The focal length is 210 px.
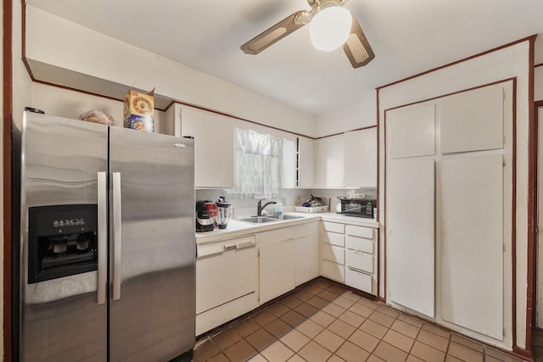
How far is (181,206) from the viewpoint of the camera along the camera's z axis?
1527 mm

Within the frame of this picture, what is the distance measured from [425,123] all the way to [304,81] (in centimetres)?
127

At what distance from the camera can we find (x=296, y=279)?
2525 mm

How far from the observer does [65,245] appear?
3.74ft

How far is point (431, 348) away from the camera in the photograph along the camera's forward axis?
1.68 m

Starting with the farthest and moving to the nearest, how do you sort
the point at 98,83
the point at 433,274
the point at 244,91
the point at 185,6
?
the point at 244,91, the point at 433,274, the point at 98,83, the point at 185,6

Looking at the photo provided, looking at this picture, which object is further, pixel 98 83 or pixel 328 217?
pixel 328 217

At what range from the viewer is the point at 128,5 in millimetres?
1307

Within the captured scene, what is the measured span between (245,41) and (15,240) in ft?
6.38

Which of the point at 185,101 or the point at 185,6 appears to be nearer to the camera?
the point at 185,6

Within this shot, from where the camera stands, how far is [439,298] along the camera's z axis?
194 centimetres

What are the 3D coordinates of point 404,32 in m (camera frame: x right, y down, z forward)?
(0.96, -1.07, 1.53)

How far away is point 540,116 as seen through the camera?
6.15 ft

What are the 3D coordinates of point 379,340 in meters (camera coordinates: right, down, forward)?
(0.91, 1.34, 1.77)

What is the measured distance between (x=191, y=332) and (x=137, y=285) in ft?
1.88

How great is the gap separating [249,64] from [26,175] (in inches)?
67.3

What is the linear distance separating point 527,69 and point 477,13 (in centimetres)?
68

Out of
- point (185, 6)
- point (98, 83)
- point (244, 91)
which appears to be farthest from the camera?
point (244, 91)

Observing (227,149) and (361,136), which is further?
(361,136)

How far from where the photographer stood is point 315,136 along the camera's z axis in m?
3.46

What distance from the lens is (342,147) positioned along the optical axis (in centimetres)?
308

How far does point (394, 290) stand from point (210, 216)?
2037mm

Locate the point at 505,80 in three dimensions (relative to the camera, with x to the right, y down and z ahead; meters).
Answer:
(1.84, -0.79, 1.66)
